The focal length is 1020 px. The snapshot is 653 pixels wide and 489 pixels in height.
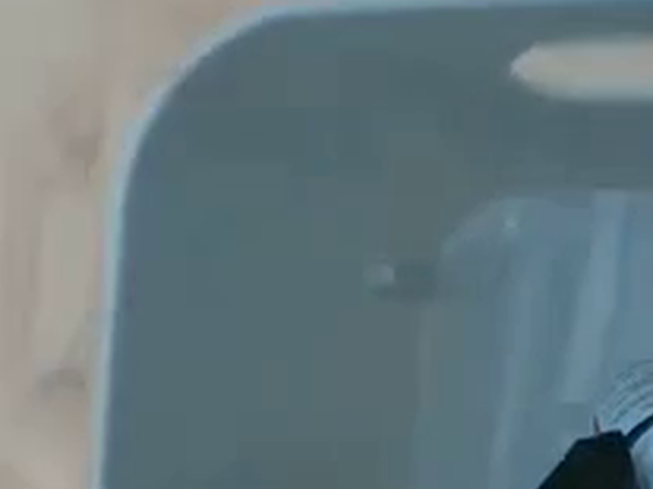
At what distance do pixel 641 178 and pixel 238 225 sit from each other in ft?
0.221

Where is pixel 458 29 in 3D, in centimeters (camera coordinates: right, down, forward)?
(1.6, -2.5, 12.0)

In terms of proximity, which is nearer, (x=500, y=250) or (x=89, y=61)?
(x=500, y=250)

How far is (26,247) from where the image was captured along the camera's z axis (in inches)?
8.95

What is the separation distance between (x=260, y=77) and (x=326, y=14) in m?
0.015

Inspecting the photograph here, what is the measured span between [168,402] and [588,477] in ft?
0.208

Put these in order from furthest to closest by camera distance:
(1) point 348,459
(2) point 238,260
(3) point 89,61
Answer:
(3) point 89,61 → (1) point 348,459 → (2) point 238,260

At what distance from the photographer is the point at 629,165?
164 mm

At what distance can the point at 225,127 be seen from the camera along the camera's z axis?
0.444ft

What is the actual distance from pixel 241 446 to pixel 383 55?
0.058 m

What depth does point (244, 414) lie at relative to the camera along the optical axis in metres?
0.149

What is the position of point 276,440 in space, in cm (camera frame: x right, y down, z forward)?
(-0.7, 2.9, 15.6)

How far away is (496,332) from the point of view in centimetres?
18.0

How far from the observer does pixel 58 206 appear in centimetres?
22.5

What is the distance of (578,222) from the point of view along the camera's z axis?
174 millimetres

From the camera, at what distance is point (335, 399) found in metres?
0.170

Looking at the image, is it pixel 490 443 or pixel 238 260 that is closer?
pixel 238 260
